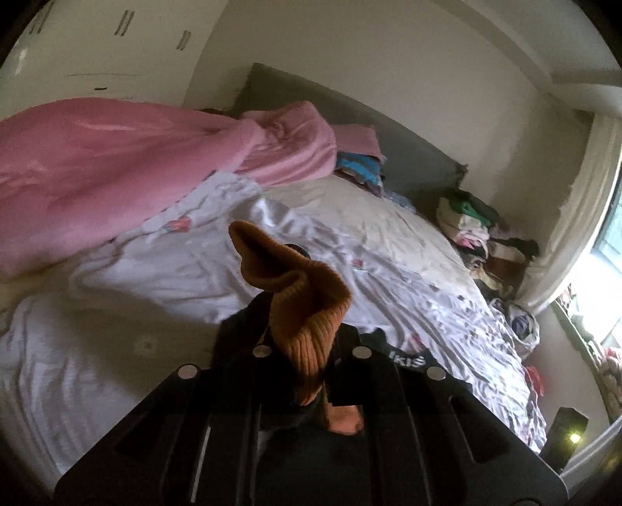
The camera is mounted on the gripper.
closer one (pixel (x=373, y=428), pixel (x=446, y=195)) - pixel (x=373, y=428)
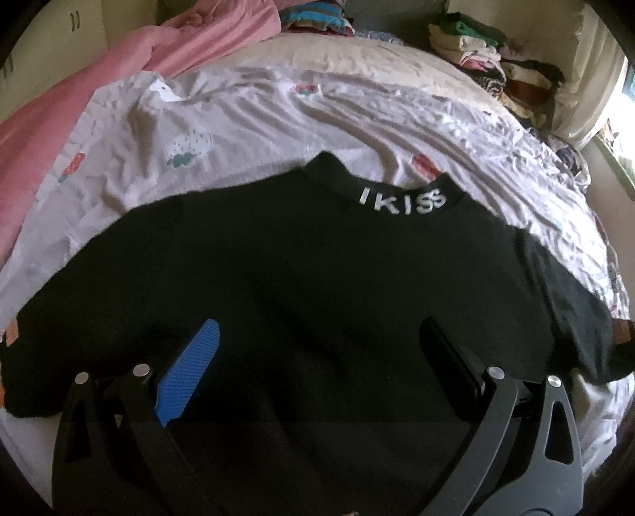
closer one (the black sweater seen at (x=302, y=278), the bed sheet seen at (x=258, y=115)) - the black sweater
